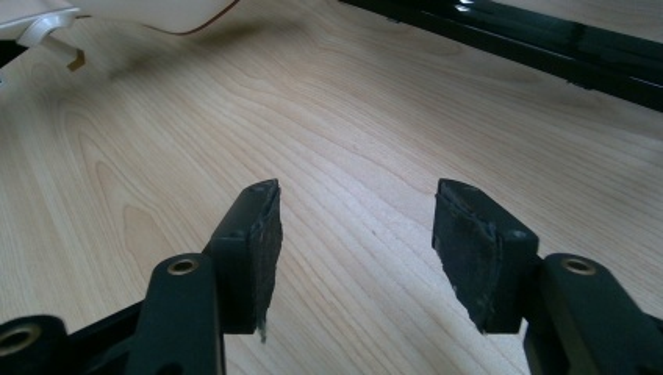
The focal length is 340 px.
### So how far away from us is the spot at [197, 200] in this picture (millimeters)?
That's 214 mm.

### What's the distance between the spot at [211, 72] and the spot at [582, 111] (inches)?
Best guess: 10.0 in.

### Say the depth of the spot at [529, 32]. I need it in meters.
0.195 m, roughly.

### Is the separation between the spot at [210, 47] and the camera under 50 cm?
Yes

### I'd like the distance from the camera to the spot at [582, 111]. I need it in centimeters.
Somewhere near 17.5 cm.

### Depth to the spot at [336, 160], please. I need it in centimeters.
Approximately 20.1 cm.

